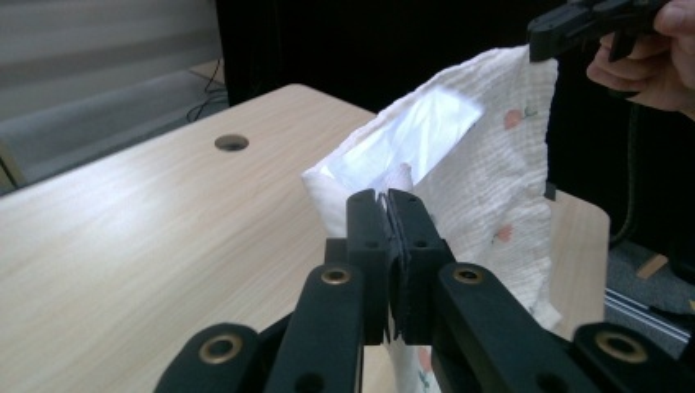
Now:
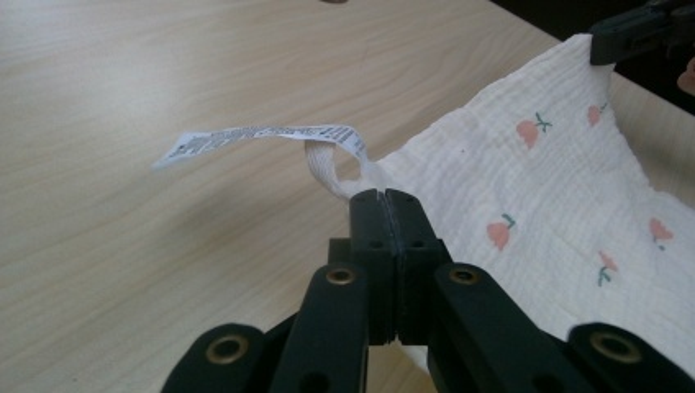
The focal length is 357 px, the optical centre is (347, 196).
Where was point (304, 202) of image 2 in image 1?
[205, 317]
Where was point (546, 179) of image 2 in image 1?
hidden
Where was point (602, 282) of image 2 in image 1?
hidden
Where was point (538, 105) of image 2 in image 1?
hidden
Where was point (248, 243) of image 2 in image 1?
[168, 353]
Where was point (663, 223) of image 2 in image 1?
hidden
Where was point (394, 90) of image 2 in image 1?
[276, 216]
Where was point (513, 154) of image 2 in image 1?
hidden
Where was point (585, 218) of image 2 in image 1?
hidden
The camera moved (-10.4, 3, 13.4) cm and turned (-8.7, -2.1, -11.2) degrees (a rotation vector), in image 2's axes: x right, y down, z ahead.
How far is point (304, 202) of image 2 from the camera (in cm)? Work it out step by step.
Match in image 1: (205, 317)
Lens distortion: small
Corrected for the turn = (205, 317) rotated by (8.7, 2.1, 11.2) degrees = (210, 231)
Shift in x = 210 − 304 = -94 px
Pixels from centre = 210 − 347 = -137 px
Depth = (focal length × move right − pixels from centre × move ahead) ÷ shift = (357 × (-10.4) − (-137) × 13.4) ÷ (-94) = (-3712.8 − (-1835.8)) ÷ (-94) = -1877 ÷ (-94) = 20.0 cm
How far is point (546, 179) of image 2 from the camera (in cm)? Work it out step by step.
Match in image 1: hidden, so can't triangulate
Depth ≈ 23.3 cm
